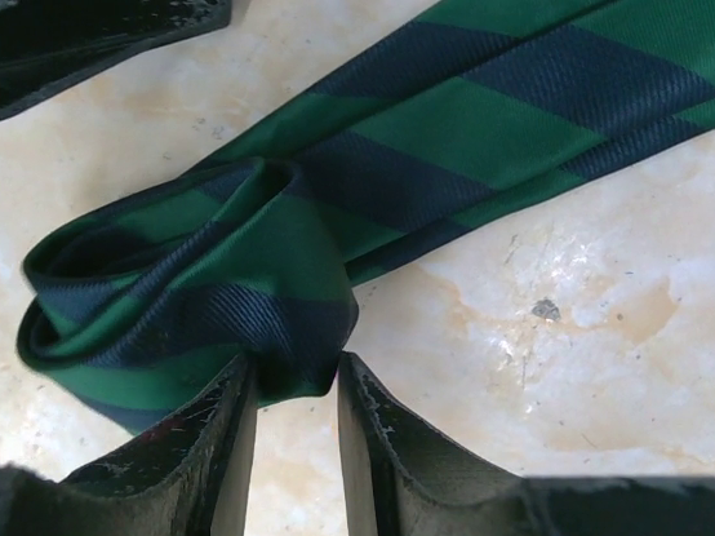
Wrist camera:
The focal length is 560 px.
- Is the doubled fabric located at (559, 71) on the left or right of the gripper as seen in the photo?
- right
- fingertips to the doubled fabric, forward component along the gripper's axis only in cm?
- 5.1 centimeters
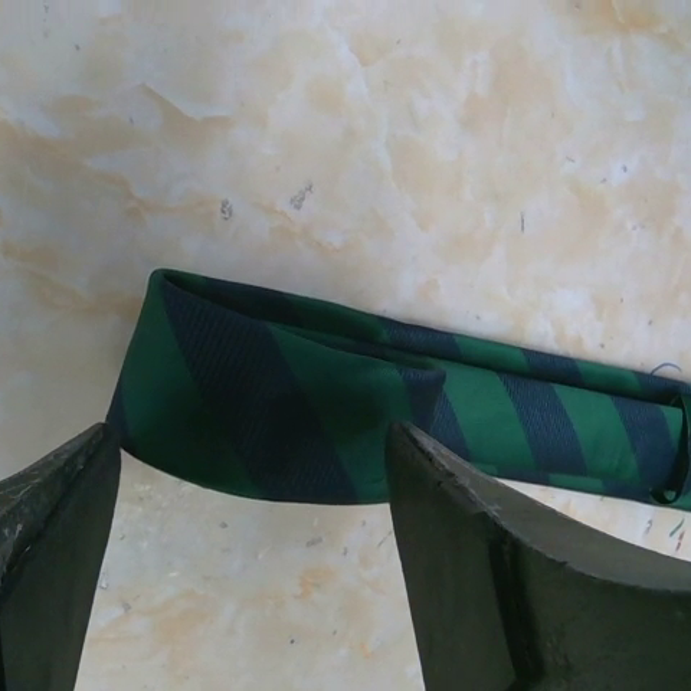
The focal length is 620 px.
- fingertips to the doubled fabric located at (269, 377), forward component along the gripper's axis only in cm?
- 1.1 centimeters
